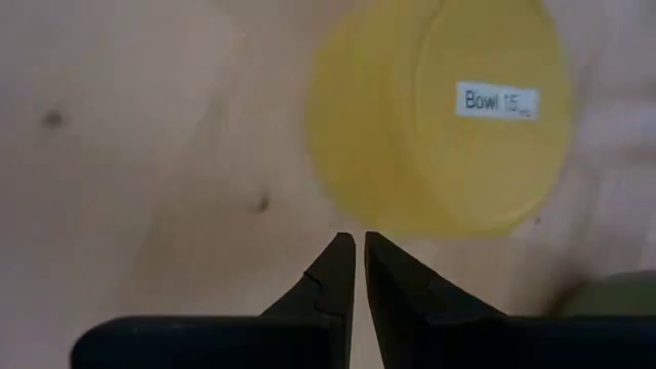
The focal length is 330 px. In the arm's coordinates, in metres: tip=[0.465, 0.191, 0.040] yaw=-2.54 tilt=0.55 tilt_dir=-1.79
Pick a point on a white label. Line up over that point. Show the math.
White label: pixel (484, 100)
Where the gripper would land: (321, 233)
Gap right in the picture: about 0.038 m
Gap up in the picture: about 0.048 m
Picture right, in the arm's axes = (cos(yaw), sin(yaw)) = (cos(-2.54), sin(-2.54)) = (-0.824, -0.566)
Picture up, in the arm's axes = (-sin(yaw), cos(yaw)) = (0.566, -0.824)
Move = gap right * picture right + gap up * picture up = 0.038 * (-0.824, -0.566) + 0.048 * (0.566, -0.824) = (-0.004, -0.061) m
New position = tip + move = (0.465, 0.191) + (-0.004, -0.061) = (0.461, 0.130) m
Length of the move = sqrt((-0.004)^2 + (-0.061)^2) = 0.061 m
Already lined up (within 0.02 m)? 0.061 >= 0.02, so no
